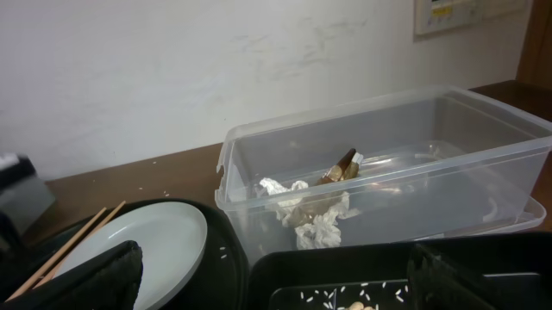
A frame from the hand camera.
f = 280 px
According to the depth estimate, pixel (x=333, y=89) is 60.4 cm from the camera.
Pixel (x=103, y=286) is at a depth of 7.4 cm.
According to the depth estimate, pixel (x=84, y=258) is 35.6 cm from the camera.
